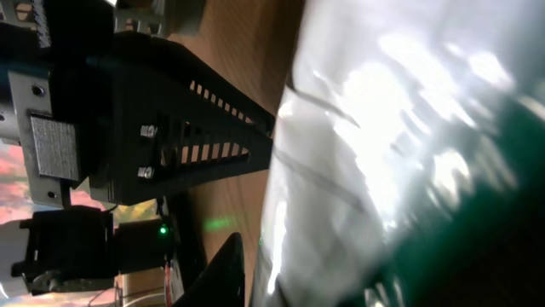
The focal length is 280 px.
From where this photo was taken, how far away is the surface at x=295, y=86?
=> 16.9 cm.
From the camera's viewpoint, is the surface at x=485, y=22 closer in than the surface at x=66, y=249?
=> Yep.
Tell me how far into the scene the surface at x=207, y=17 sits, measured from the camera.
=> 31.6 cm.
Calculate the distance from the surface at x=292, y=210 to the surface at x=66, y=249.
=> 27.8 cm.
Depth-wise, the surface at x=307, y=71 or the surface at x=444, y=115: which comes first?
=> The surface at x=444, y=115.
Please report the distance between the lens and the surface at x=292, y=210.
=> 16.5 cm.
